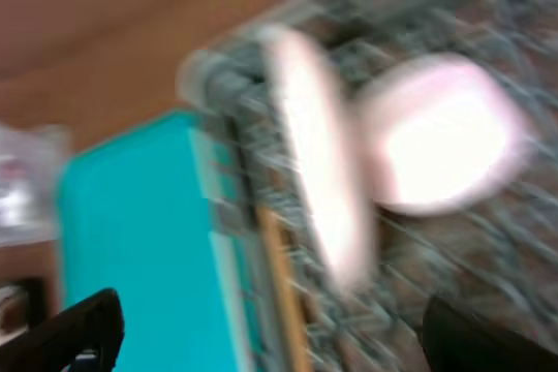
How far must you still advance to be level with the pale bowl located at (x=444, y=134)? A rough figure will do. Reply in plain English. 5 in.
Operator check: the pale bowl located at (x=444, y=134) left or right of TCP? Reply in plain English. Should be right.
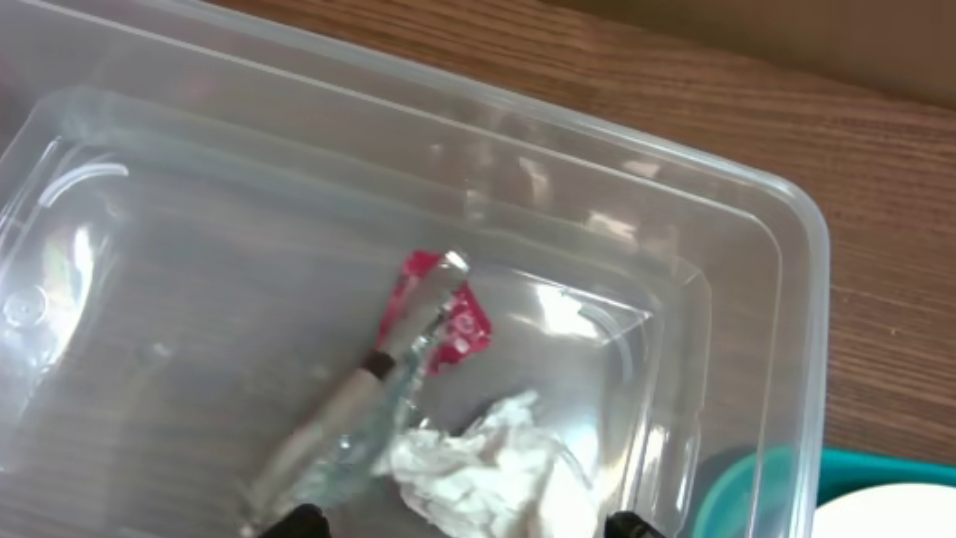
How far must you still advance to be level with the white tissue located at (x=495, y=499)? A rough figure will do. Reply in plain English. 4 in.
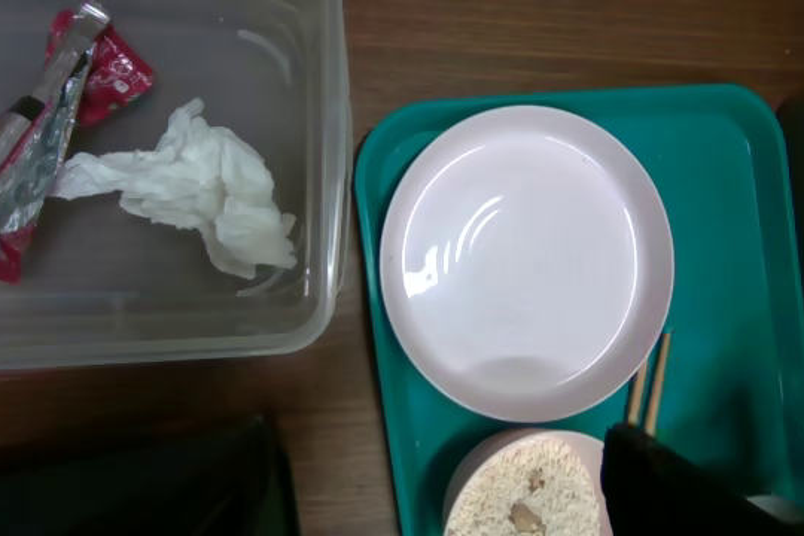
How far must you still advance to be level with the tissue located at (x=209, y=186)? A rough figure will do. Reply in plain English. 6 in.
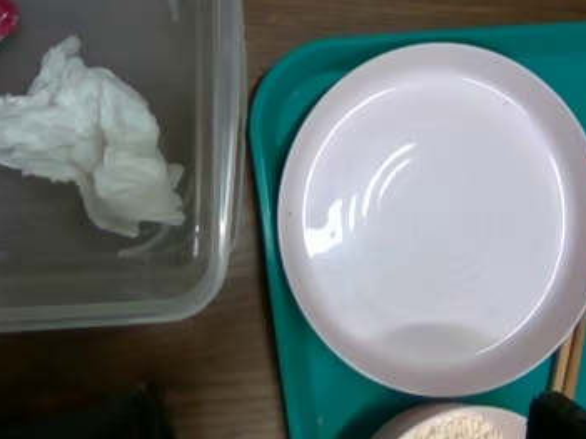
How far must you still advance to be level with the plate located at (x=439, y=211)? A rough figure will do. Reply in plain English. 8 in.
